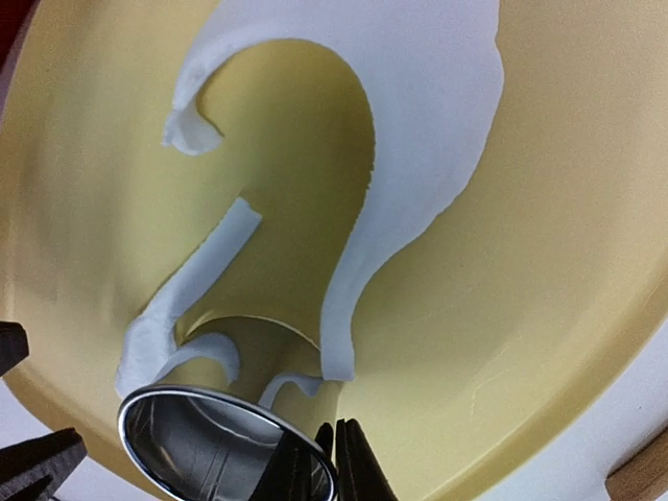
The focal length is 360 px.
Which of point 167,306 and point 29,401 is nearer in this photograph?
point 167,306

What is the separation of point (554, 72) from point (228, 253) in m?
0.104

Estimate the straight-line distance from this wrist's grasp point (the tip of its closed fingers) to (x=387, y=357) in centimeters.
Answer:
2.8

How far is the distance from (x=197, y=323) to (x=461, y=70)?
0.342 ft

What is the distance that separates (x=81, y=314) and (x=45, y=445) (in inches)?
2.22

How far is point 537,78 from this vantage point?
76 mm

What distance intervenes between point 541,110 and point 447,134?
3.0 centimetres

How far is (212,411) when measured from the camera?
10.8 centimetres

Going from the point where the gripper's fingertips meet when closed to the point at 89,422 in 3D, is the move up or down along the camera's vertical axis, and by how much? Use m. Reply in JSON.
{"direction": "down", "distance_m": 0.033}

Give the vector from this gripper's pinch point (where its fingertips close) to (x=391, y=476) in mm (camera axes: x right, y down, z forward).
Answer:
(25, 43, 35)

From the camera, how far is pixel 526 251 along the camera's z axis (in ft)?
0.303

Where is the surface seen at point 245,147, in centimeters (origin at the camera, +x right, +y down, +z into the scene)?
(-2.1, -2.7, 8.9)

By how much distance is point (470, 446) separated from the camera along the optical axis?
12.0 cm

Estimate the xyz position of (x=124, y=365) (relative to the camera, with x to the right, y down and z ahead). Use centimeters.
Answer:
(-7.7, 4.3, 11.7)

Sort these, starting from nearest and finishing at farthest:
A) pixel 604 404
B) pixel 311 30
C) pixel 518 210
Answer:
1. pixel 311 30
2. pixel 518 210
3. pixel 604 404

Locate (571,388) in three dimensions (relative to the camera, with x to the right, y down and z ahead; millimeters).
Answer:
(91, 51, 106)

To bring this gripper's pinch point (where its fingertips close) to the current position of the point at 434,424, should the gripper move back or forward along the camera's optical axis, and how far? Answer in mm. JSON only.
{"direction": "forward", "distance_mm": 23}

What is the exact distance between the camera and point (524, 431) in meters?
0.114

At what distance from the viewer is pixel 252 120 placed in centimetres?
8.7

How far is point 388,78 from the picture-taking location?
0.072 meters

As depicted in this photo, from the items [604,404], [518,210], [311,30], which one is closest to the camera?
[311,30]

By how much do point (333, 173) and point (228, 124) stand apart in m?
0.031

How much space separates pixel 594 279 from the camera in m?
0.093

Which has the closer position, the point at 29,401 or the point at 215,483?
the point at 215,483

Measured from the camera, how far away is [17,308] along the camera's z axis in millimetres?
118

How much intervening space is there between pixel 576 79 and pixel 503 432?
0.125m
